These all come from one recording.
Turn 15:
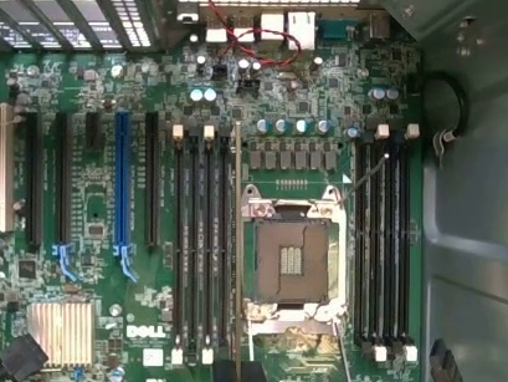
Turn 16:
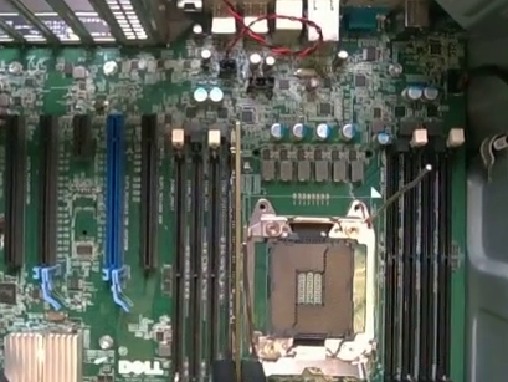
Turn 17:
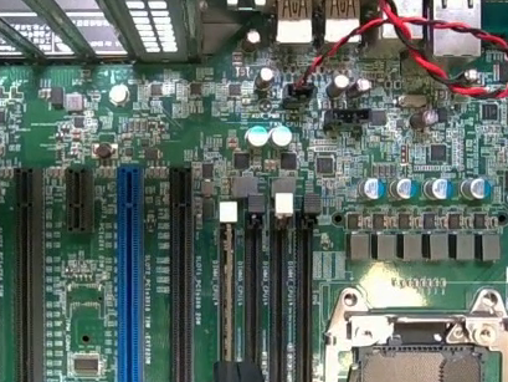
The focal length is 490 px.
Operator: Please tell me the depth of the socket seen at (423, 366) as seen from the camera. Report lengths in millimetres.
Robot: ~206 mm
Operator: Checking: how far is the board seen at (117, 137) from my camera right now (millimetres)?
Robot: ~197 mm
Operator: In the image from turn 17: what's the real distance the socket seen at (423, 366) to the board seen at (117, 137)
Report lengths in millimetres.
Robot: ~156 mm
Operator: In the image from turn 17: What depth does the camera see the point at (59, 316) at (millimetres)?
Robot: ~194 mm
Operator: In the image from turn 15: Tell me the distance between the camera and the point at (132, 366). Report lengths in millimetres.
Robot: ~336 mm
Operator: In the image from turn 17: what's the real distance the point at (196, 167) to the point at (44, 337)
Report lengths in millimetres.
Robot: ~94 mm
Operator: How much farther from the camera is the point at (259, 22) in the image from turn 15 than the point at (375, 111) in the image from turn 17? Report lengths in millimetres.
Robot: 126 mm
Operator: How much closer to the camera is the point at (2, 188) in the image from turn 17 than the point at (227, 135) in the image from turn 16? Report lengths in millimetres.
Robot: 104 mm
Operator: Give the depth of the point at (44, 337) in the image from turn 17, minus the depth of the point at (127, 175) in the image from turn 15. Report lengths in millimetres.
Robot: -138 mm
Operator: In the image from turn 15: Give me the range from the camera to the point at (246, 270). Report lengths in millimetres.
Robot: ~343 mm
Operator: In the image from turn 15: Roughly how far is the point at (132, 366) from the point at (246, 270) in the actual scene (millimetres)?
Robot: ~105 mm
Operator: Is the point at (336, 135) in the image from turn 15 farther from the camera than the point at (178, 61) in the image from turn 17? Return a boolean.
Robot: true
